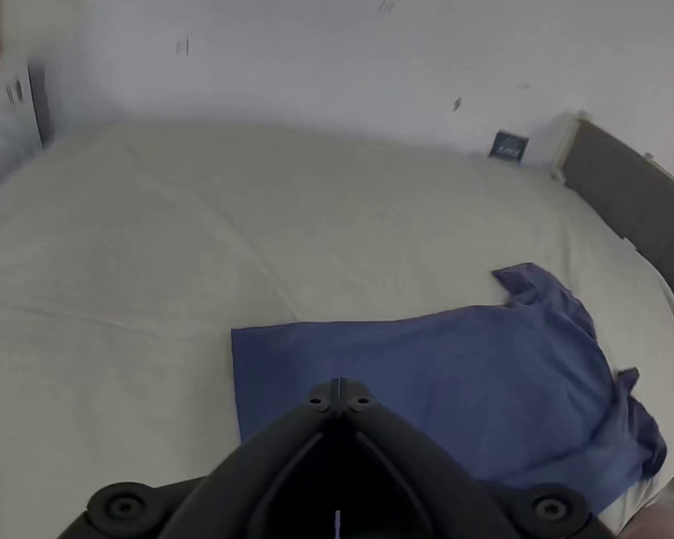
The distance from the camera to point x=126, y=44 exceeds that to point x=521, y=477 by 38.5 cm.
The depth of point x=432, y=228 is 64.5 cm.
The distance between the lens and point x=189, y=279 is 42.1 cm.
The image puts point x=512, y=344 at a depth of 43.6 cm.
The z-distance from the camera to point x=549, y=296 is 49.2 cm.
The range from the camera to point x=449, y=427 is 33.5 cm.
